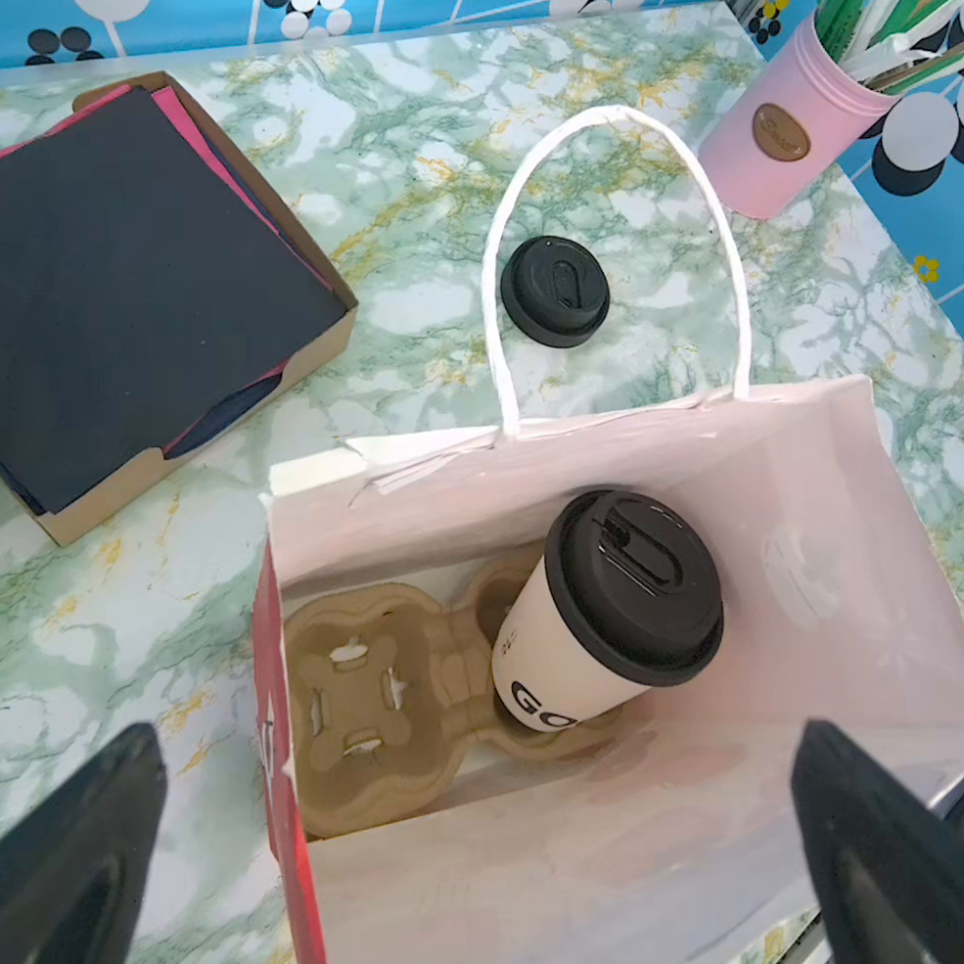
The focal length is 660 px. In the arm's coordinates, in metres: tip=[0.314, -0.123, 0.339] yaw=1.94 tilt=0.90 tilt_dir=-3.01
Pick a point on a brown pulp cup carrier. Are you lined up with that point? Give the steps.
Brown pulp cup carrier: at (357, 709)
Where the gripper would land if it went straight down: (317, 705)
Gap right in the picture ≈ 0.020 m
Gap up in the picture ≈ -0.001 m
Picture right, in the arm's axes = (cos(yaw), sin(yaw)) = (cos(1.94), sin(1.94)) = (-0.361, 0.933)
Picture up, in the arm's axes = (-sin(yaw), cos(yaw)) = (-0.933, -0.361)
Move = gap right × picture right + gap up × picture up = 0.020 × (-0.361, 0.933) + (-0.001) × (-0.933, -0.361) = (-0.006, 0.019) m
Goal = tip + move = (0.314, -0.123) + (-0.006, 0.019) = (0.308, -0.104) m
Distance to move = √((-0.006)² + 0.019²) = 0.01992 m
Lined up (within 0.02 m)? 0.01992 < 0.02, so yes
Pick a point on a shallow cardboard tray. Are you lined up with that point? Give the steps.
Shallow cardboard tray: at (118, 492)
Where the gripper would land if it went straight down: (317, 705)
Gap right in the picture ≈ -0.115 m
Gap up in the picture ≈ 0.101 m
Picture right, in the arm's axes = (cos(yaw), sin(yaw)) = (cos(1.94), sin(1.94)) = (-0.361, 0.933)
Picture up, in the arm's axes = (-sin(yaw), cos(yaw)) = (-0.933, -0.361)
Move = gap right × picture right + gap up × picture up = -0.115 × (-0.361, 0.933) + 0.101 × (-0.933, -0.361) = (-0.053, -0.144) m
Goal = tip + move = (0.314, -0.123) + (-0.053, -0.144) = (0.261, -0.267) m
Distance to move = √((-0.053)² + (-0.144)²) = 0.153 m
Lined up (within 0.02 m)? 0.153 ≥ 0.02, so no
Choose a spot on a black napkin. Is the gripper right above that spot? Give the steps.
Black napkin: at (86, 294)
Where the gripper would land if it went straight down: (317, 705)
Gap right in the picture ≈ -0.147 m
Gap up in the picture ≈ 0.204 m
Picture right, in the arm's axes = (cos(yaw), sin(yaw)) = (cos(1.94), sin(1.94)) = (-0.361, 0.933)
Picture up, in the arm's axes = (-sin(yaw), cos(yaw)) = (-0.933, -0.361)
Move = gap right × picture right + gap up × picture up = -0.147 × (-0.361, 0.933) + 0.204 × (-0.933, -0.361) = (-0.137, -0.211) m
Goal = tip + move = (0.314, -0.123) + (-0.137, -0.211) = (0.177, -0.334) m
Distance to move = √((-0.137)² + (-0.211)²) = 0.252 m
Lined up (within 0.02 m)? 0.252 ≥ 0.02, so no
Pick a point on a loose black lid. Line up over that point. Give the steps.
Loose black lid: at (553, 294)
Where the gripper would land if it went straight down: (317, 705)
Gap right in the picture ≈ 0.152 m
Gap up in the picture ≈ 0.260 m
Picture right, in the arm's axes = (cos(yaw), sin(yaw)) = (cos(1.94), sin(1.94)) = (-0.361, 0.933)
Picture up, in the arm's axes = (-sin(yaw), cos(yaw)) = (-0.933, -0.361)
Move = gap right × picture right + gap up × picture up = 0.152 × (-0.361, 0.933) + 0.260 × (-0.933, -0.361) = (-0.297, 0.048) m
Goal = tip + move = (0.314, -0.123) + (-0.297, 0.048) = (0.017, -0.075) m
Distance to move = √((-0.297)² + 0.048²) = 0.301 m
Lined up to begin with (within 0.02 m)? 0.301 ≥ 0.02, so no
